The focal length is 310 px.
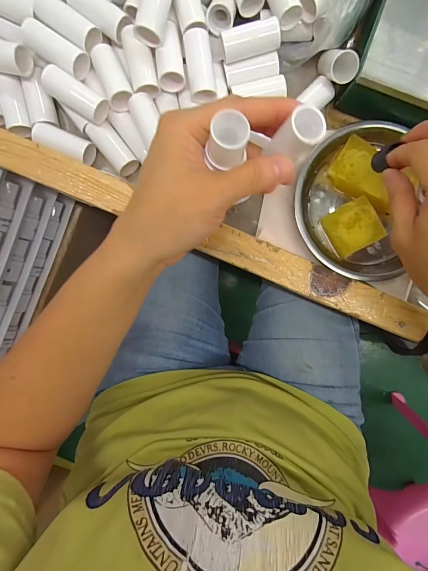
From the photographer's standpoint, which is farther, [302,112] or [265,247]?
[265,247]

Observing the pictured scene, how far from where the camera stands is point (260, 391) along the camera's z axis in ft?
1.14

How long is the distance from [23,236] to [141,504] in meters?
0.35

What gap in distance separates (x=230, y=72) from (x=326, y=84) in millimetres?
80

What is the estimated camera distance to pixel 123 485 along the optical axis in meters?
0.23

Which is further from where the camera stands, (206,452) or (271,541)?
(206,452)

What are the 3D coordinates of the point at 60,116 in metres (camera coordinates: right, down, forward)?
(-0.135, -0.149, 0.283)

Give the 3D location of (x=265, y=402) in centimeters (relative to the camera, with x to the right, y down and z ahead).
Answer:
(5.7, 12.8, 33.4)

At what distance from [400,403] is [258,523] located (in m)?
0.88

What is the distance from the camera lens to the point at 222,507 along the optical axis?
211 mm

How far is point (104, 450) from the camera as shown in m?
0.32

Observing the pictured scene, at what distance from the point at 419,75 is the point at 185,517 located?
0.35 m

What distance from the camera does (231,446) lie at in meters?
0.28

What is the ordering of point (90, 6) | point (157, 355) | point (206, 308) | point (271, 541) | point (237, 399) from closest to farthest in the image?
point (271, 541) → point (90, 6) → point (237, 399) → point (157, 355) → point (206, 308)

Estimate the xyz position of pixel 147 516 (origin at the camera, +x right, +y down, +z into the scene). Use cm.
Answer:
(-4.2, 14.8, 20.0)

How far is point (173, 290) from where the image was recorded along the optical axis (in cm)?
44.2

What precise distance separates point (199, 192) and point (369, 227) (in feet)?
0.55

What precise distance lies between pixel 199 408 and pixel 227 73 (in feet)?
1.03

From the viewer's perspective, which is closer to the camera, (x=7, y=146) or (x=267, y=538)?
(x=267, y=538)

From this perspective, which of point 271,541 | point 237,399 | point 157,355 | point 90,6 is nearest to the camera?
point 271,541

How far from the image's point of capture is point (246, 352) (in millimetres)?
445

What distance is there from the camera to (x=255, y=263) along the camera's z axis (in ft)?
0.85

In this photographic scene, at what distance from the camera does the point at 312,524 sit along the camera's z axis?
0.21m
